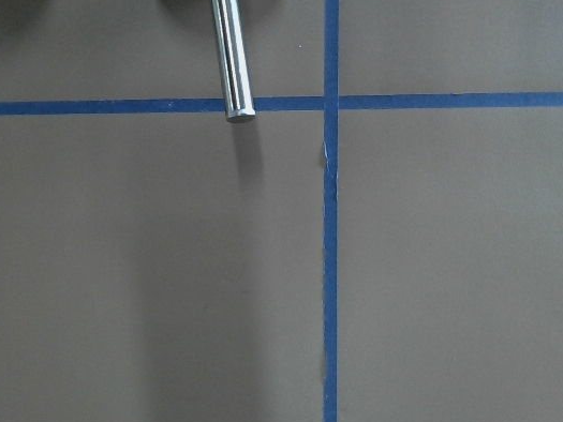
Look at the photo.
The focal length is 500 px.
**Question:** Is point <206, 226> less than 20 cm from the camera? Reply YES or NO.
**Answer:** NO

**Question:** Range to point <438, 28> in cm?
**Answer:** 35.1

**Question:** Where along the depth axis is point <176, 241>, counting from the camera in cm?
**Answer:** 36.9

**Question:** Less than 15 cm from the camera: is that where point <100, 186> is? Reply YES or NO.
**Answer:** NO

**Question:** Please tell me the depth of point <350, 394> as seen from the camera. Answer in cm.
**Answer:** 36.6

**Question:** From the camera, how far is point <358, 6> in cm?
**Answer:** 35.3

